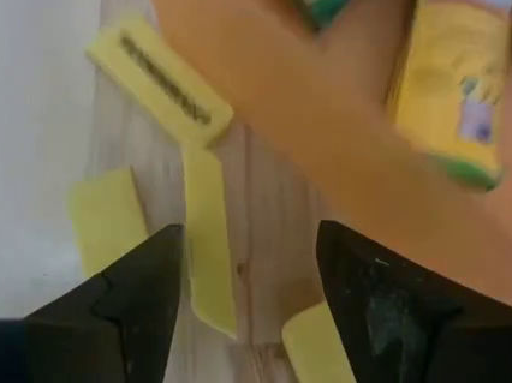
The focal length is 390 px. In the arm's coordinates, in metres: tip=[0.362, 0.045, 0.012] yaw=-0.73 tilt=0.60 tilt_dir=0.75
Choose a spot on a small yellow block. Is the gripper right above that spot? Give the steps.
Small yellow block: at (209, 263)
Going straight down, the gripper lands at: (244, 244)
Gap right in the image ≈ -0.012 m
Gap up in the image ≈ -0.006 m
Image right, in the arm's axes = (cos(yaw), sin(yaw)) = (cos(-0.73), sin(-0.73)) = (0.745, -0.667)
Image up, in the arm's axes = (-sin(yaw), cos(yaw)) = (0.667, 0.745)
Move = gap right · image right + gap up · image up = -0.012 · (0.745, -0.667) + (-0.006) · (0.667, 0.745) = (-0.013, 0.004) m
Goal = tip + move = (0.362, 0.045) + (-0.013, 0.004) = (0.349, 0.049) m
Length of the move = √((-0.013)² + 0.004²) = 0.014 m
Lined up (within 0.02 m)? 0.014 < 0.02, so yes
